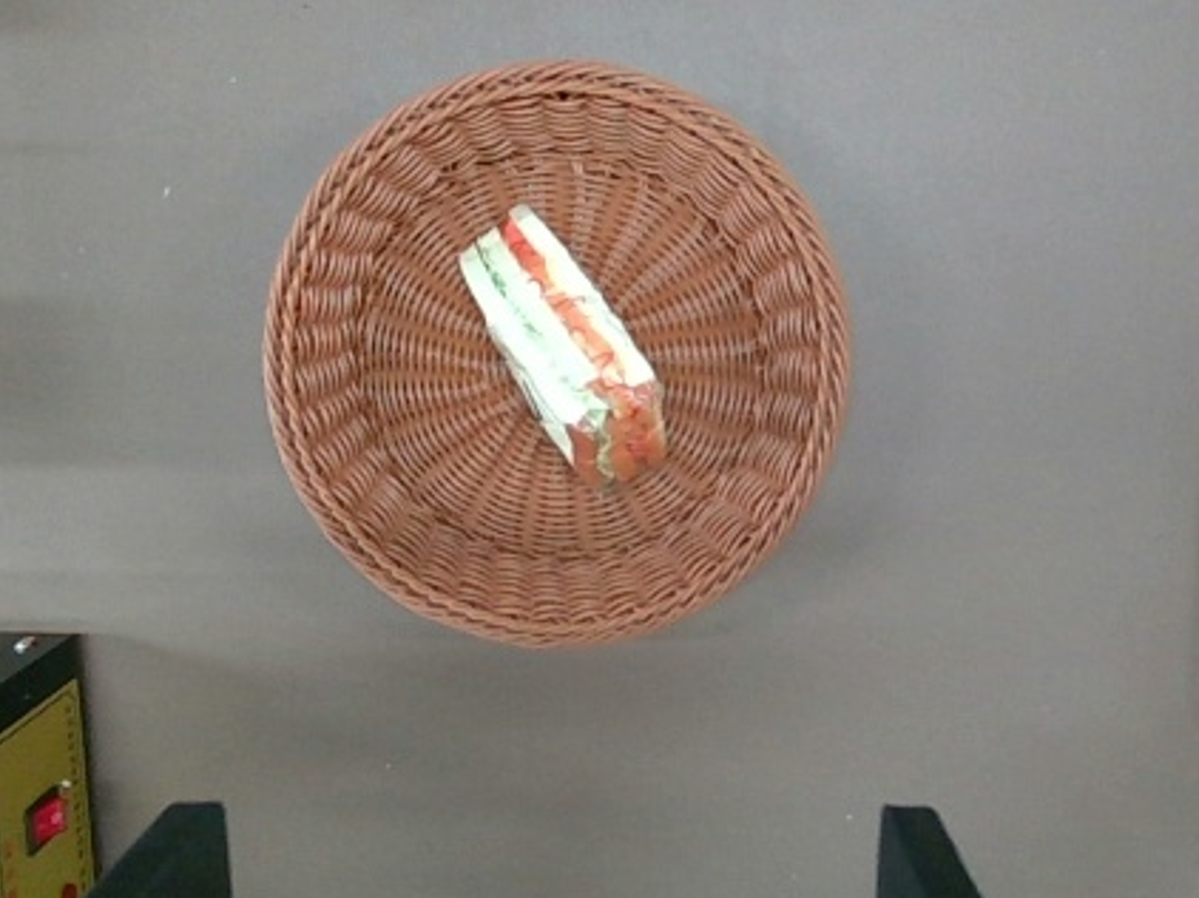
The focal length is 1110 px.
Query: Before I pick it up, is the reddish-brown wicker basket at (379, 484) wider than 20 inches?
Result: No.
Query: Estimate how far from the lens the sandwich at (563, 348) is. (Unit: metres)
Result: 0.498 metres.
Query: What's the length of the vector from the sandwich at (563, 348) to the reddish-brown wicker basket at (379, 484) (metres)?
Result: 0.156 metres.
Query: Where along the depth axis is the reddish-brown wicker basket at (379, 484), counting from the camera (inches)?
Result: 23.3 inches.
